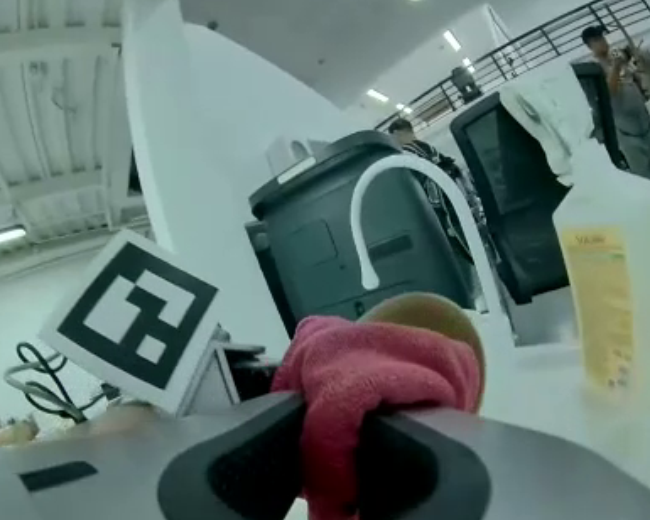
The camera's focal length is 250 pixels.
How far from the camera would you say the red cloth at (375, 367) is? About 8.8 cm
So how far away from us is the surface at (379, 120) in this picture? About 531.2 cm
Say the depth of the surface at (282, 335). About 83.9 cm
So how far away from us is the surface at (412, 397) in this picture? About 8.0 cm
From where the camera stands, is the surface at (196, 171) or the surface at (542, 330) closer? The surface at (196, 171)
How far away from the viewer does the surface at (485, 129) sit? About 59.9 cm
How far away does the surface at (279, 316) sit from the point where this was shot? About 84.7 cm
